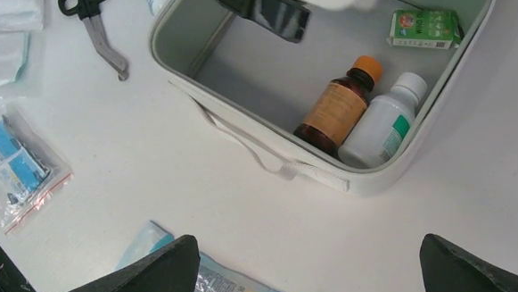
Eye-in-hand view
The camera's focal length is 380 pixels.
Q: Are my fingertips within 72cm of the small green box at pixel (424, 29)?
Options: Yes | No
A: Yes
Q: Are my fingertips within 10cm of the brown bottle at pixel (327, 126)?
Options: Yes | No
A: No
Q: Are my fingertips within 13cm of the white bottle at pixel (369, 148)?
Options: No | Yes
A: No
